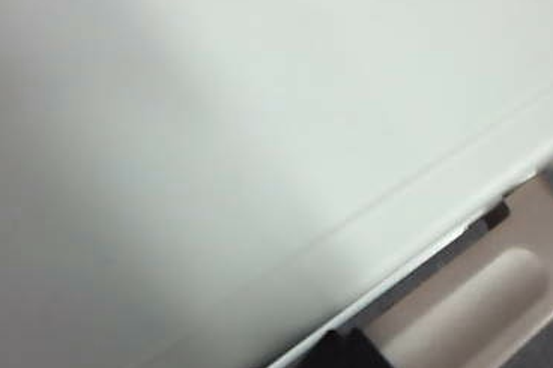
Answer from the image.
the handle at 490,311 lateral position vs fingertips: Right by 2.7 cm
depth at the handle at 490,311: 13.2 cm
